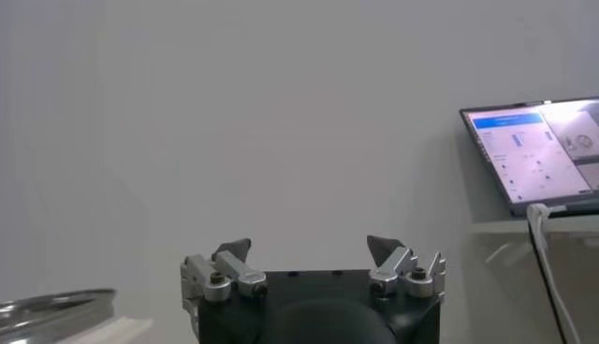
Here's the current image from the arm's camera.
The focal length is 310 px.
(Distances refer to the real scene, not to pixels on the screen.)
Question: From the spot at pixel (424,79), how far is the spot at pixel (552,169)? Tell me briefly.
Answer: Looks like 30.6 cm.

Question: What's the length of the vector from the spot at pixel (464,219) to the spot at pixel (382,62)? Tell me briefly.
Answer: Close to 38.0 cm.

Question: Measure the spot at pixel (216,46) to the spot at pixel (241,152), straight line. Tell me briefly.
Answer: About 24.6 cm.

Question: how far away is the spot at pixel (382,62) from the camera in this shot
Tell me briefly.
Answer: Looks like 68.5 cm.

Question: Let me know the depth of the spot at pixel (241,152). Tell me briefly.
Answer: 64.4 cm, roughly.

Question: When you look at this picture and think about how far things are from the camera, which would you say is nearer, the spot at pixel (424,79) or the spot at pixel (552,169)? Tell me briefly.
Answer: the spot at pixel (552,169)

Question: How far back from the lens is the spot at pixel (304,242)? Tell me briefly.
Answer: 61.5 cm.

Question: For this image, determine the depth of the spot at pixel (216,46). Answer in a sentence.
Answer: I'd estimate 67.5 cm.

